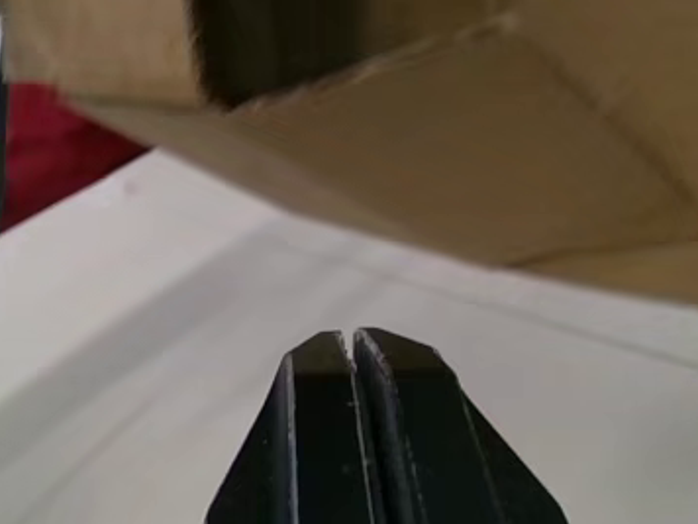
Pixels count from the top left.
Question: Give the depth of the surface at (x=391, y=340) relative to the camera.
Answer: 8.5 cm or so.

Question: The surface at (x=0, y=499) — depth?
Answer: It's about 35.5 cm away.

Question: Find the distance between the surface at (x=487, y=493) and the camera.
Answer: Maybe 6.5 cm.

